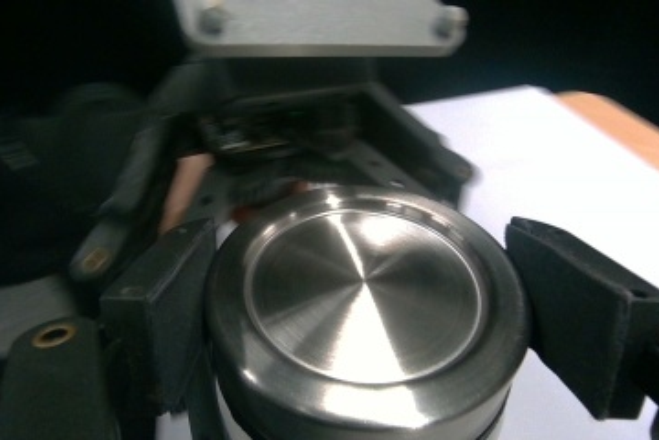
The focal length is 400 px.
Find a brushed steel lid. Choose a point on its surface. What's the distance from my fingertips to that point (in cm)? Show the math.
Where the fingertips would meet: at (356, 242), depth ~ 11.2 cm
Brushed steel lid: at (367, 312), depth ~ 8.2 cm
Forward = object depth - fingertip depth = 8.2 - 11.2 = -3.0 cm
Right of the fingertips ~ 0.0 cm
Down from the fingertips ~ 1.3 cm
Straight-line distance = sqrt(forward**2 + right**2 + down**2) = sqrt((-3.0)**2 + 0.0**2 + 1.3**2) = 3.3 cm
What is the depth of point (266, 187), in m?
0.135
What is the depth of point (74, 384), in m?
0.052
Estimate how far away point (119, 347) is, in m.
0.063
